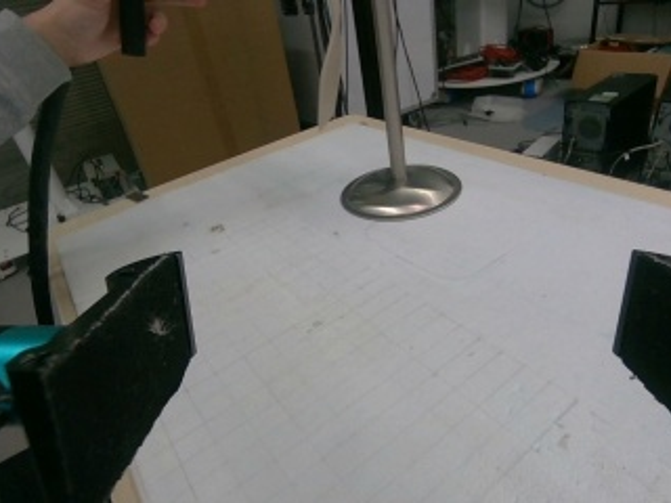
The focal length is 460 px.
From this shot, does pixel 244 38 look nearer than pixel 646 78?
No

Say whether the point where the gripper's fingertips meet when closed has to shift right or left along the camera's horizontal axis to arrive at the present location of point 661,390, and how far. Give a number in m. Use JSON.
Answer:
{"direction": "right", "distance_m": 0.043}

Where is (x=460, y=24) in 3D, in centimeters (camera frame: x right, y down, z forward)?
(86.7, -157.9, 311.3)

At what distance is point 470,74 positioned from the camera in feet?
9.72

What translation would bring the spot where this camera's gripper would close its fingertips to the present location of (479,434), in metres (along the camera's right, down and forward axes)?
(0.074, 0.105, 0.160)

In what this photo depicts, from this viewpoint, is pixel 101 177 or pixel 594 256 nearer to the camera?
pixel 594 256

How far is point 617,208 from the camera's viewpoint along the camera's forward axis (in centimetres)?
44.9

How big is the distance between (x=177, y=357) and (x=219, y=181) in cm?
64.1

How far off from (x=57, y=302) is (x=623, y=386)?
51.7 cm

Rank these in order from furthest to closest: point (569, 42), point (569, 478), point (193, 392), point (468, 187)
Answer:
point (569, 42), point (468, 187), point (193, 392), point (569, 478)

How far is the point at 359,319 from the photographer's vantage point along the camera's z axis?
1.242ft

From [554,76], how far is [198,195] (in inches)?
124.79

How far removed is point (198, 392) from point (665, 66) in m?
2.60

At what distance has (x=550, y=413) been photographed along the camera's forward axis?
10.82 inches

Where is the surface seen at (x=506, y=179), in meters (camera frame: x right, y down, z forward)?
(0.207, -0.088, 0.543)

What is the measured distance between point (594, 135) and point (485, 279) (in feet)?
4.88

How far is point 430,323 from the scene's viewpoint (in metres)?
0.36

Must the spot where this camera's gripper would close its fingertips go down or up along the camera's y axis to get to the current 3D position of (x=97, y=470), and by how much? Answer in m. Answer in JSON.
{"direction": "down", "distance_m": 0.024}

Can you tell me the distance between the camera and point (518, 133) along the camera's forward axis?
240.4 centimetres

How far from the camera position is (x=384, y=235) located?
0.48 m

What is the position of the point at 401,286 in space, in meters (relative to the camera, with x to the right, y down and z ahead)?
(0.059, 0.031, 0.406)

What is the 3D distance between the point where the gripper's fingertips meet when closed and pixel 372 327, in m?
0.26

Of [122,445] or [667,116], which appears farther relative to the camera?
[667,116]

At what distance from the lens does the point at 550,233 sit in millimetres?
433

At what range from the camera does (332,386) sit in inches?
12.76

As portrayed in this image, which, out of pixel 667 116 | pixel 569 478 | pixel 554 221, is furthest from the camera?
pixel 667 116

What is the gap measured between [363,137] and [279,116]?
65.96 inches
